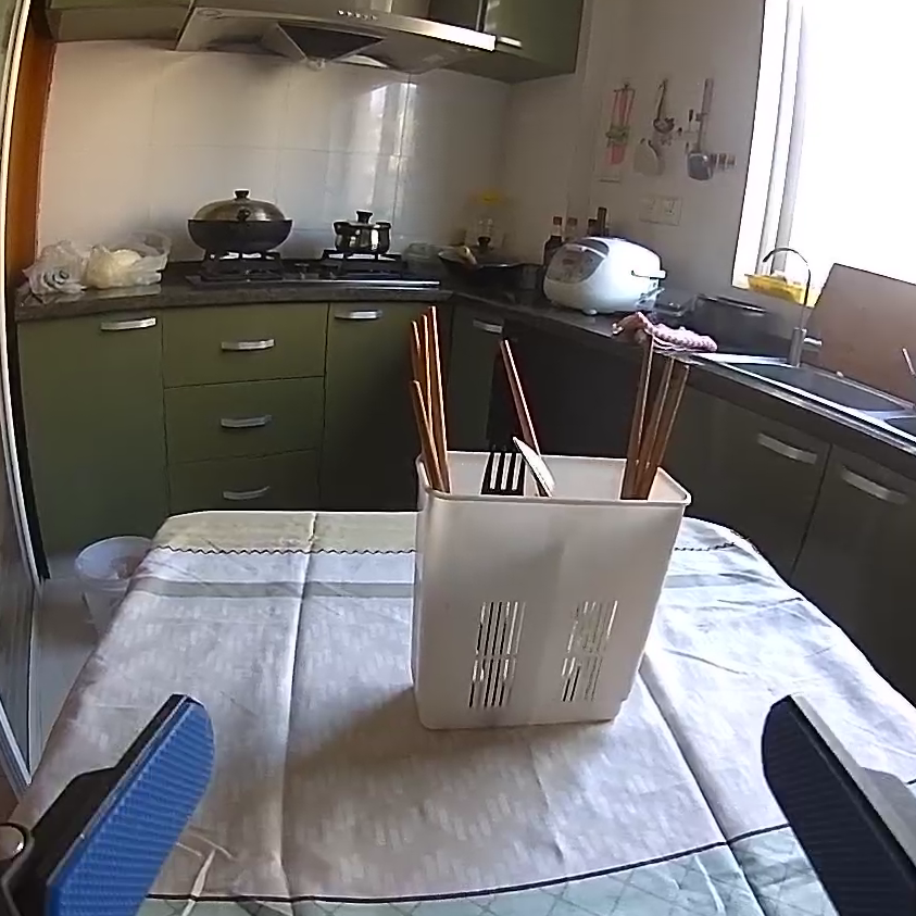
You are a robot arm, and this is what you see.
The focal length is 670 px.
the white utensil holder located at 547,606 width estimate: 13.8 cm.
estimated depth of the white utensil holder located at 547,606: 36.1 cm.
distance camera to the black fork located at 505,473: 38.3 cm.
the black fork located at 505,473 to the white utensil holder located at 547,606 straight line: 8.0 cm.
